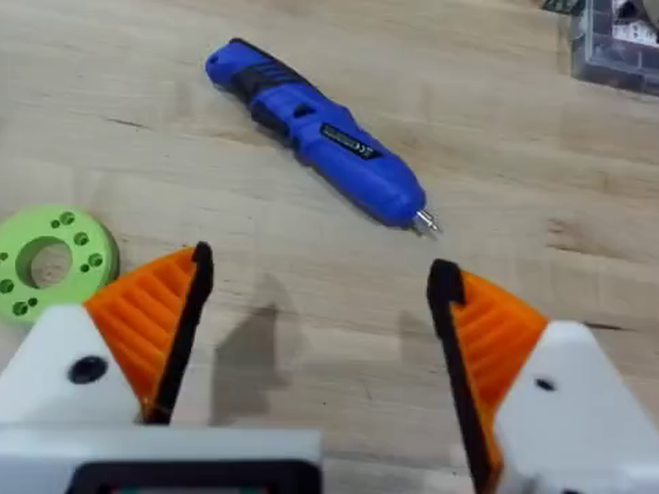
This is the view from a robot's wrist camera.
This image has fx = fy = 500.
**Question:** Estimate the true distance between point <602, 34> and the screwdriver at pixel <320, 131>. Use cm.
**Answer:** 26.6

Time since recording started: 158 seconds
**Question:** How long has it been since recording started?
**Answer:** It has been 158 seconds since recording started.

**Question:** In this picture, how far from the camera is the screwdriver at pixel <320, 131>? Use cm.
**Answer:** 37.2

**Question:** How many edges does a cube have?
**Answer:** A cube has 12 edges.

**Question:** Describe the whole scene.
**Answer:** A blue cordless screwdriver lies on a light wooden surface, with a green ring-shaped disc at the left and part of a clear plastic case in the upper right corner. Two gripper fingers with orange ribbed parts and black edges reach in from the bottom of the view.

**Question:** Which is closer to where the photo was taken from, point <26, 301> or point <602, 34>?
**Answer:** point <26, 301>

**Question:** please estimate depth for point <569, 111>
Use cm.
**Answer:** 45.1

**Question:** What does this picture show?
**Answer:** It shows a gripper's view of a wooden work surface with a blue electric screwdriver and a green ring on it.

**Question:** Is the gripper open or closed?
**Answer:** It is open.

